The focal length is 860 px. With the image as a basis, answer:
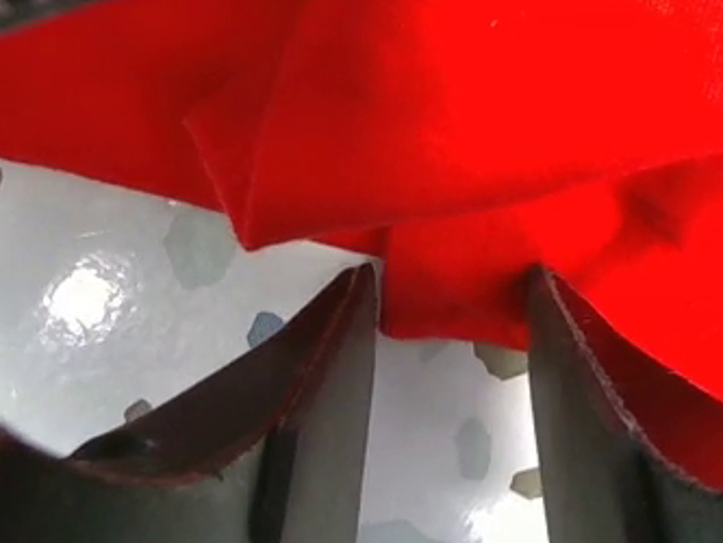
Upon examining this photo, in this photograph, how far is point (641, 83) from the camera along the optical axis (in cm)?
8.6

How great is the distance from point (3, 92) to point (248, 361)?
0.221ft

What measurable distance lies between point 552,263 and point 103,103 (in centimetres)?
7.8

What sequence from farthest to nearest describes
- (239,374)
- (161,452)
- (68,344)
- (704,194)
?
1. (68,344)
2. (704,194)
3. (239,374)
4. (161,452)

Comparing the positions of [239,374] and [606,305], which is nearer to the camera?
[239,374]

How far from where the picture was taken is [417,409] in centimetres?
15.8

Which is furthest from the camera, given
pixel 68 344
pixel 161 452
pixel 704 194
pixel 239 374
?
pixel 68 344

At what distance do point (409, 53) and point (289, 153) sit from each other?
0.020 meters

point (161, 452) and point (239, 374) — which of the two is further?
point (239, 374)

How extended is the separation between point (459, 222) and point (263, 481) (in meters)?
0.082

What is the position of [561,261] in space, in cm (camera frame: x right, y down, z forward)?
(3.4, -0.2, 14.5)

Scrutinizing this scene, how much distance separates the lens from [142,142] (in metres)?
0.143

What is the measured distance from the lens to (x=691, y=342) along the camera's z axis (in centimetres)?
14.0

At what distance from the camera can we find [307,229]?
106 mm

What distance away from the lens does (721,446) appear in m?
0.073

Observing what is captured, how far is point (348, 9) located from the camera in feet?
0.305

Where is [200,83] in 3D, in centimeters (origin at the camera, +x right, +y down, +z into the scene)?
(-2.5, -3.0, 13.6)

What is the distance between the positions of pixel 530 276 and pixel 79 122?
7.8 cm

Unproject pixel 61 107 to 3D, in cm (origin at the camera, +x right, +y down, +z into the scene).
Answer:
(-4.8, -2.6, 14.0)

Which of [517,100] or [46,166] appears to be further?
[46,166]

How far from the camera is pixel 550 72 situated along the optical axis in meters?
0.088

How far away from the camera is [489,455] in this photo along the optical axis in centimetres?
16.0

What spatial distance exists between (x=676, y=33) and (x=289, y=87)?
45 millimetres
